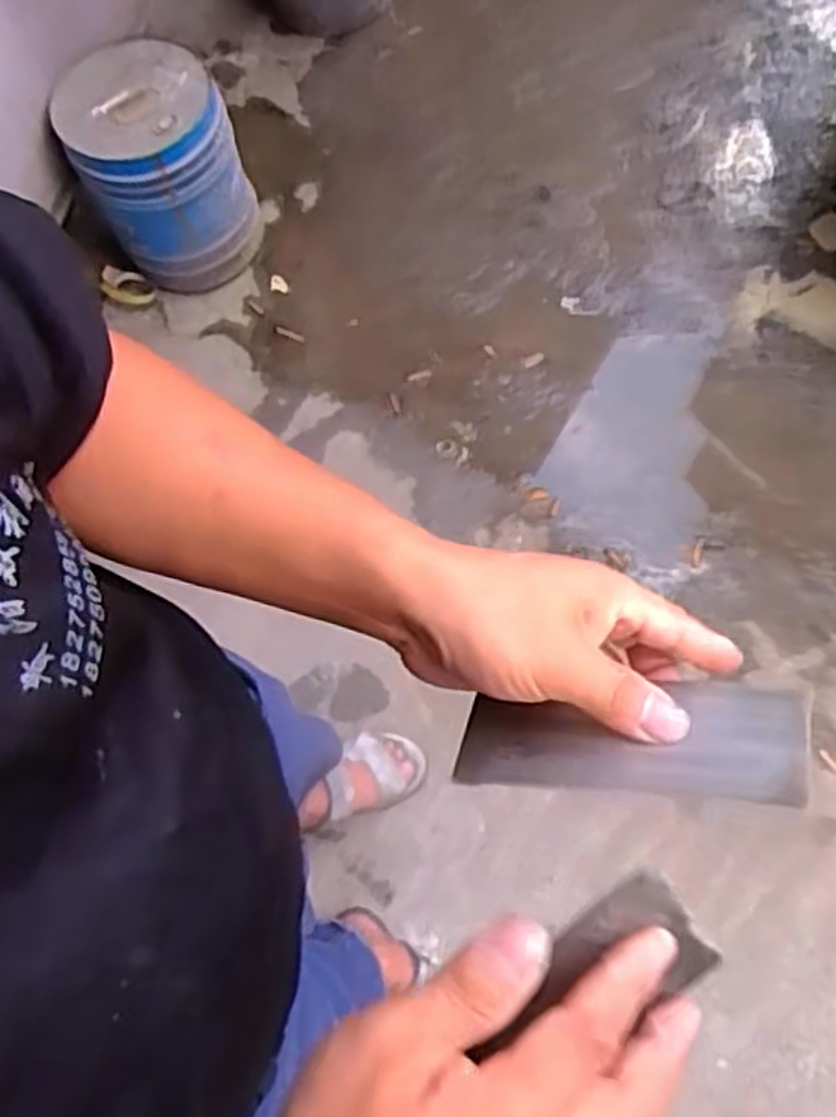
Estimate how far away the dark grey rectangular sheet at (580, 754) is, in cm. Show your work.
Edges: (464, 727), (810, 749)
Real span ≈ 13.9 cm
Span in the image = √((810 - 464)² + (749 - 727)²) = 347 px
Focal length ≈ 910 px
Distance = focal length × real span / span in the image = 910 × 13.9 / 347 = 36.5 cm
